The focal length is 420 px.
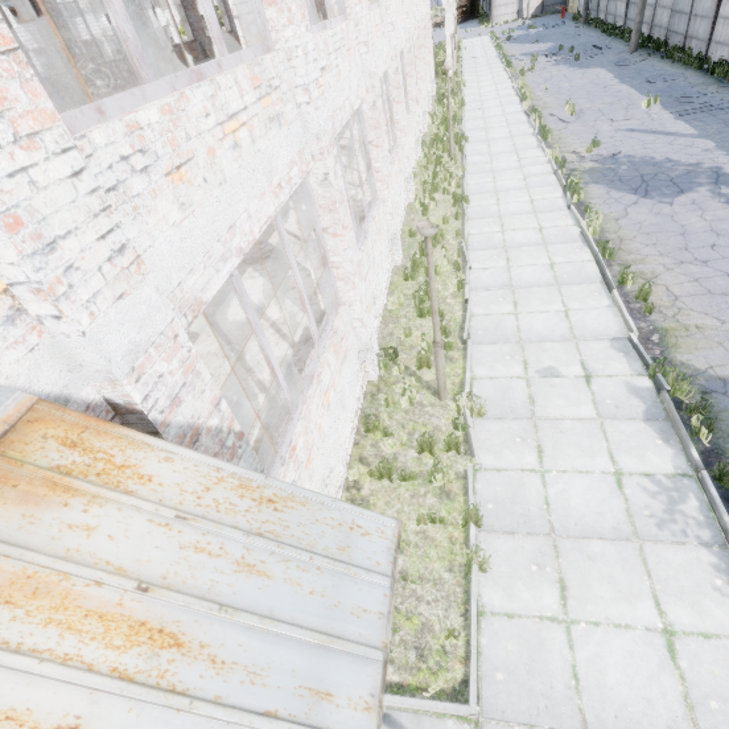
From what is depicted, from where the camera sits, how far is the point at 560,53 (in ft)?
99.9

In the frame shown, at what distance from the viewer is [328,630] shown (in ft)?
5.61

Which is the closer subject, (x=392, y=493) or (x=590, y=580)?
(x=590, y=580)

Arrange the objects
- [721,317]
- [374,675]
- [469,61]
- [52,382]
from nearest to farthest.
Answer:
1. [374,675]
2. [52,382]
3. [721,317]
4. [469,61]

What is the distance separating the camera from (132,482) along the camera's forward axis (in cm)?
182

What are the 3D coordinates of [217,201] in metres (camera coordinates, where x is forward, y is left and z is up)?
(3.53, 1.22, 1.36)

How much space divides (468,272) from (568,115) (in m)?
14.3

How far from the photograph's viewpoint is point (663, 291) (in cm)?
876

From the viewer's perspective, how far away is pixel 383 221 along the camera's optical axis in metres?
10.5

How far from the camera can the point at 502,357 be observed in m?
8.18

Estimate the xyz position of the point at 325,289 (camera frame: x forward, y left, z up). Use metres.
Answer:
(7.11, 0.65, 1.26)

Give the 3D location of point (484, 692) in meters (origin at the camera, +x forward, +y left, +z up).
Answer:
(4.48, -1.27, -3.48)

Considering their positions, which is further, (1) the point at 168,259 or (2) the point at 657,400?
(2) the point at 657,400

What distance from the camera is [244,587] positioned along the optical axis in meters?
1.71

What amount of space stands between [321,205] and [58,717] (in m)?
5.89

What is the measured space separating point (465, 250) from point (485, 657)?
924 cm

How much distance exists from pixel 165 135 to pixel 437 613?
5.57m

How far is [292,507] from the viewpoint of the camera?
199cm

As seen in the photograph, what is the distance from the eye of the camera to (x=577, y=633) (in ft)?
15.4

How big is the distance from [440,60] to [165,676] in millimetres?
45774

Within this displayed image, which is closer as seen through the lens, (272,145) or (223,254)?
(223,254)

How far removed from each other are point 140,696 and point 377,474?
206 inches

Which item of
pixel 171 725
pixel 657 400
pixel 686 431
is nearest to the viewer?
pixel 171 725
